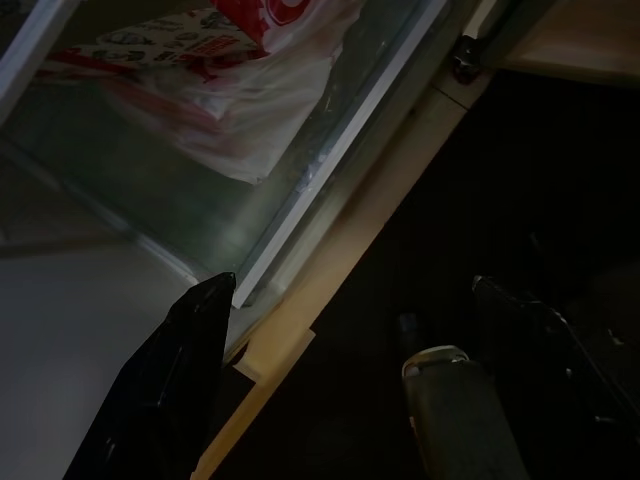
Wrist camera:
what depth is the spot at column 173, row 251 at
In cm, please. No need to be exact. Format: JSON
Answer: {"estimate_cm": 35}
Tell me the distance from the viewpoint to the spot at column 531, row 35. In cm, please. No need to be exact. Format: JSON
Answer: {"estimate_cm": 47}
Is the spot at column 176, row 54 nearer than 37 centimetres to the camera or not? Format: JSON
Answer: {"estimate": true}
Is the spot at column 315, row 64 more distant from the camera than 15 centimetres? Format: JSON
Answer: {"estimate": true}
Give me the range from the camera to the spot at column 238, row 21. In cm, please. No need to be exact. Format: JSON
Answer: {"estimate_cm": 21}
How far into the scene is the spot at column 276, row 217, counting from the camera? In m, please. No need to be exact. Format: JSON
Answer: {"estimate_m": 0.35}
